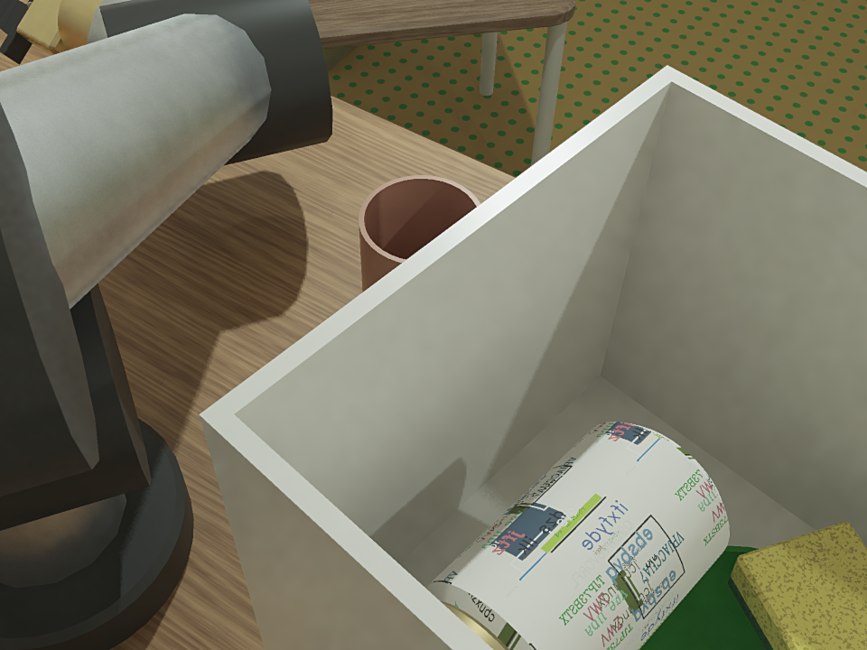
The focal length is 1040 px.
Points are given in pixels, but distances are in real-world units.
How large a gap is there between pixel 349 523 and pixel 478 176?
17.83 inches

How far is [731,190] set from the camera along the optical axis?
0.464 m

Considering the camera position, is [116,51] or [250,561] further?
[116,51]

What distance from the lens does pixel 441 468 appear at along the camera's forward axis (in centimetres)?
51.0

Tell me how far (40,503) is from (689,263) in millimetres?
316

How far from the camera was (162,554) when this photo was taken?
0.509 meters

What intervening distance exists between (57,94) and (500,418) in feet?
0.894

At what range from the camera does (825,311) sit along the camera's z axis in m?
0.465

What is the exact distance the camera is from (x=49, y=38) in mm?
669

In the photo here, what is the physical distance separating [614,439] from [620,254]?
11.8 centimetres

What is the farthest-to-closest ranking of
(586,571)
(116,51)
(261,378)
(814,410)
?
(814,410) > (116,51) > (586,571) > (261,378)

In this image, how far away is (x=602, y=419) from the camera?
23.69 inches

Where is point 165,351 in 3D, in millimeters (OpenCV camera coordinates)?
(-162, 16, 630)

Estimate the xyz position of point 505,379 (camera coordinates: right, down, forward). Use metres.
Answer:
(0.035, 0.027, 0.506)

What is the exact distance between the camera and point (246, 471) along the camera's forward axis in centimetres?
33.8

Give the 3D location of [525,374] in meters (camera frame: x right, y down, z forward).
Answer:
(0.046, 0.025, 0.523)

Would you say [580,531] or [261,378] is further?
[580,531]

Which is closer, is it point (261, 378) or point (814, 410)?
point (261, 378)

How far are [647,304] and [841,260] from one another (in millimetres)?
125

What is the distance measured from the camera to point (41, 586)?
0.497 metres

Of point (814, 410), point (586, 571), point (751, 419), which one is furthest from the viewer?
point (751, 419)

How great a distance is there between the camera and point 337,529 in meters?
0.314

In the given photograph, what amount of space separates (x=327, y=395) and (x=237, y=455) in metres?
0.054
